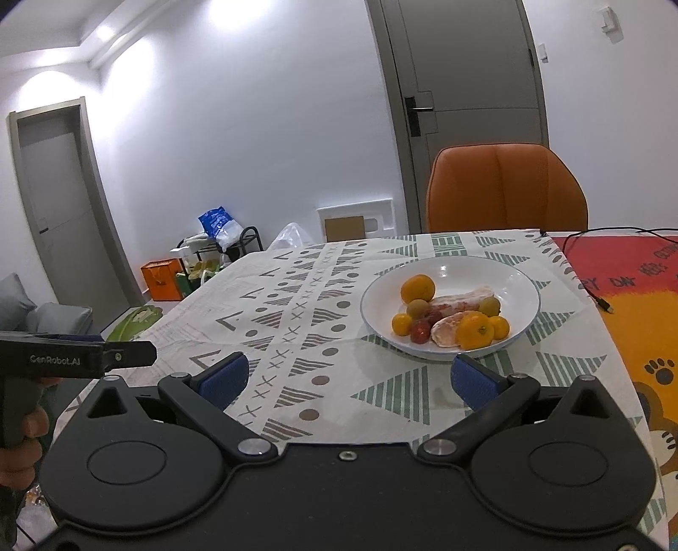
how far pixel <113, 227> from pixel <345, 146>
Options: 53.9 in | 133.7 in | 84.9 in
84.9 in
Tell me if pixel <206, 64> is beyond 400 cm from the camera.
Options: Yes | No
No
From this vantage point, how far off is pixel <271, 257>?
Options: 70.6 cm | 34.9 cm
70.6 cm
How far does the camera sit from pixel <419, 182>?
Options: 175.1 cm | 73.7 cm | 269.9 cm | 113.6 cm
175.1 cm
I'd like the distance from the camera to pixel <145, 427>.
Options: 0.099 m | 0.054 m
0.054 m
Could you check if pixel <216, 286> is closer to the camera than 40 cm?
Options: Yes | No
No
